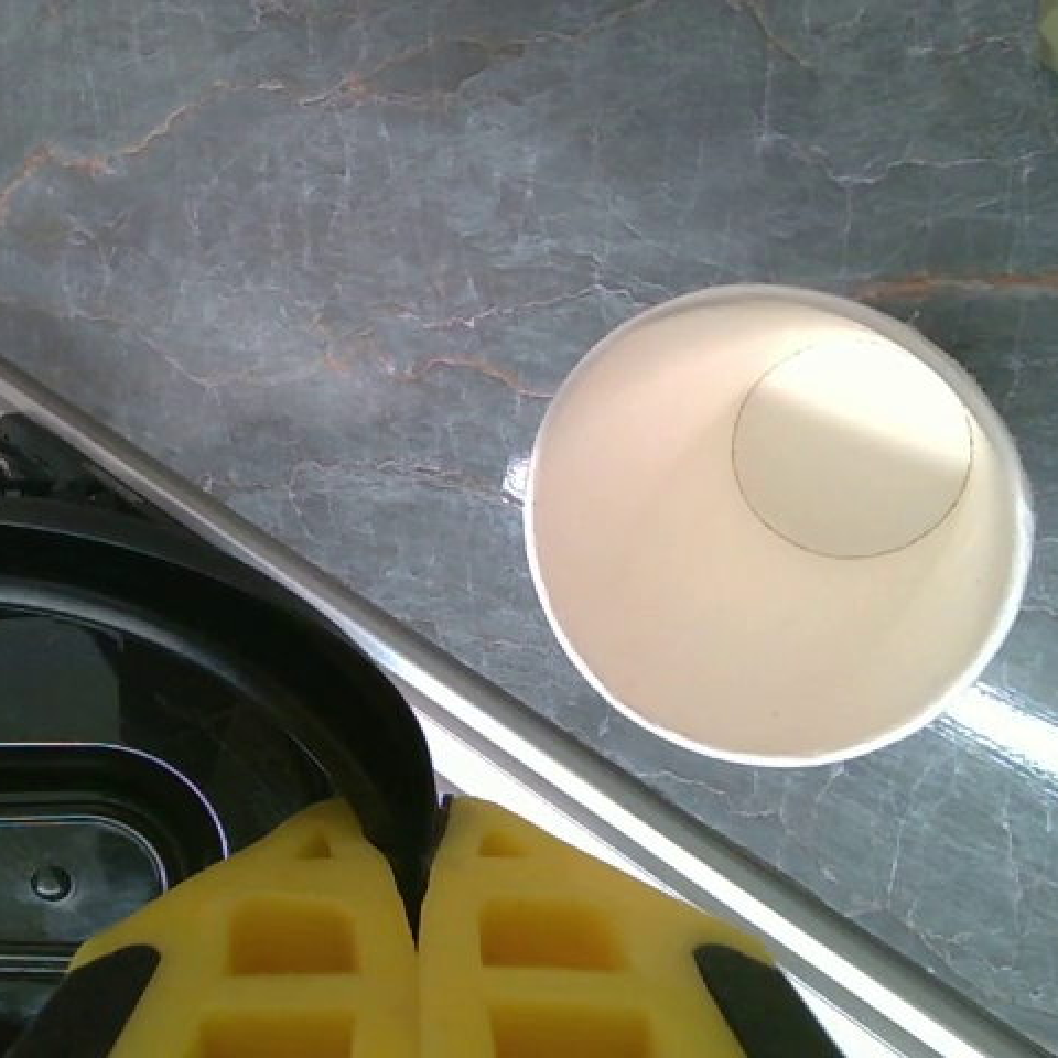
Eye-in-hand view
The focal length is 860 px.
If the two objects were slid sideways until they lined up along the camera's line of sight, which would be blocked from view, the cup or the black lid?
(A) the cup (B) the black lid
A
If the picture were gradually cropped from its left side, which of the black lid or the cup would survive longer?
(A) the black lid (B) the cup
B
Sweeping a sheet leftward across the whole view, which ends up covered last: the cup or the black lid?
(A) the black lid (B) the cup
A
If the two objects were actually the same size, which would look bigger in the image, the black lid or the cup?
(A) the black lid (B) the cup
A
